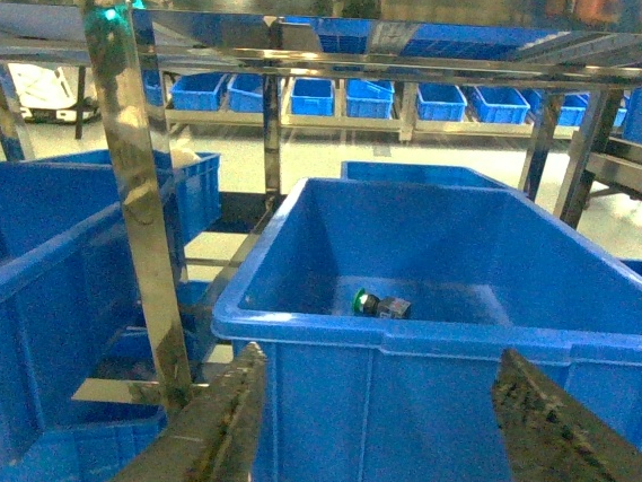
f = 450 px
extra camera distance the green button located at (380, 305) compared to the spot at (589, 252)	158 mm
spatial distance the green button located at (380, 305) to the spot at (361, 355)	320 mm
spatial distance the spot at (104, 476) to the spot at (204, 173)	631 mm
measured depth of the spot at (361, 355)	308 mm
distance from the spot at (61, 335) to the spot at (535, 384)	460 mm
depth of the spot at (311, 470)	352 mm
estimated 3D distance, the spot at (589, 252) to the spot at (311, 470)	353 mm
